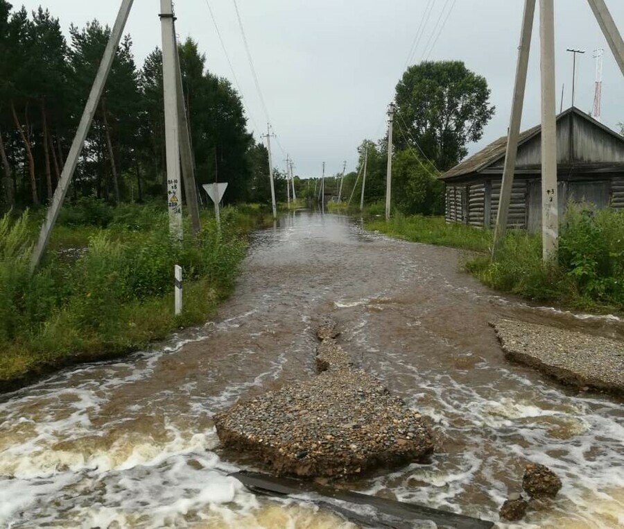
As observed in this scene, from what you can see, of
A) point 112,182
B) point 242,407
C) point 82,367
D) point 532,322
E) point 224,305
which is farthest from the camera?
point 112,182

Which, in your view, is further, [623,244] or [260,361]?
[623,244]

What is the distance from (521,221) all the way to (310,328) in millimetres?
16459

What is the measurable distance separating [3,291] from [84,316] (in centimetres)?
110

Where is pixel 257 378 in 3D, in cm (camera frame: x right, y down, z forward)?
(-71, 149, 625)

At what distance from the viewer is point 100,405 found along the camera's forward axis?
536 centimetres

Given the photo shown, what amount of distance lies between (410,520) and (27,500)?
2.94 meters

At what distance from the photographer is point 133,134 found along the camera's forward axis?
3872 centimetres

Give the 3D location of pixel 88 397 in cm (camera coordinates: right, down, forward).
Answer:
(-262, 155, 557)

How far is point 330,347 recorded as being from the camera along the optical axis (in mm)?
7168

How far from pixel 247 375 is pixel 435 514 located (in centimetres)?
334

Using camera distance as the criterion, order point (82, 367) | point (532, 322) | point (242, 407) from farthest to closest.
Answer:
1. point (532, 322)
2. point (82, 367)
3. point (242, 407)

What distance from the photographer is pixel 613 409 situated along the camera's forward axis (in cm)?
510

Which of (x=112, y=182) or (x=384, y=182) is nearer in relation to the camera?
(x=112, y=182)

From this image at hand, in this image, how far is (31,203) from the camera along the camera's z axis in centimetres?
2922

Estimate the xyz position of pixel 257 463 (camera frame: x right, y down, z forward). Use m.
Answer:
(-0.47, 1.73, 4.15)

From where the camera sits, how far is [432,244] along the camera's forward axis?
20.1 m

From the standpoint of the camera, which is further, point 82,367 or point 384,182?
point 384,182

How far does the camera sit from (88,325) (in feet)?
23.2

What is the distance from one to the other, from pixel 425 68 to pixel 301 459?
5461 centimetres

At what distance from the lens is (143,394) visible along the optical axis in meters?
5.65

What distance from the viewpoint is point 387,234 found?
2514 centimetres

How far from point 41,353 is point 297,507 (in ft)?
14.8
